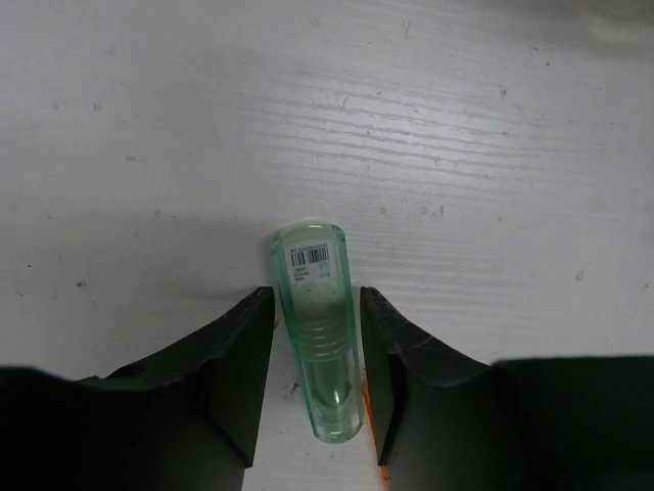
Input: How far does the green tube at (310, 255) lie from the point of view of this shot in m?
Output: About 0.138 metres
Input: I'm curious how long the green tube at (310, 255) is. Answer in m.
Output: About 0.087 metres
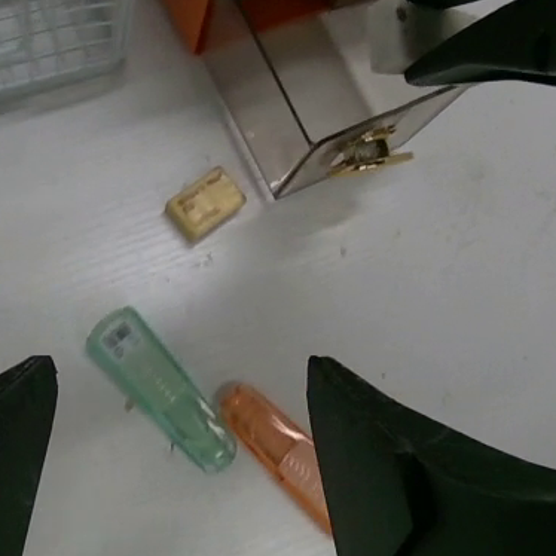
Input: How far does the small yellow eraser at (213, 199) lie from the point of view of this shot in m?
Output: About 0.274 metres
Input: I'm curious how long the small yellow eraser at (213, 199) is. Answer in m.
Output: About 0.035 metres
